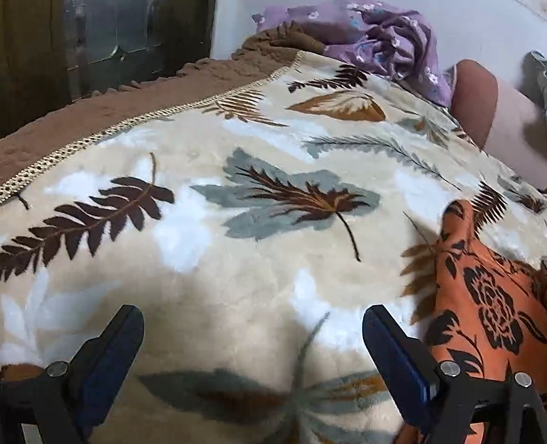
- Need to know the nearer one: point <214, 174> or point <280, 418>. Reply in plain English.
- It looks like point <280, 418> is nearer.
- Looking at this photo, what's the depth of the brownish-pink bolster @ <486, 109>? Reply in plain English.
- I'd estimate 521 mm.
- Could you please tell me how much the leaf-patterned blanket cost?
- I'm sorry, but the price of the blanket can't be told from a photo.
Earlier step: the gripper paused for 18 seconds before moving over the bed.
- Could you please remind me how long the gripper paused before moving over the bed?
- The gripper paused for 18 seconds before moving over the bed.
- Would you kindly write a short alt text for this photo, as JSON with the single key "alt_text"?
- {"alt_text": "A leaf-patterned blanket spread out in front of a gripper, with patterned fabrics lying on and around it."}
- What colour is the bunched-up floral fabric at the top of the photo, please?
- The bunched-up floral fabric at the top is purple.
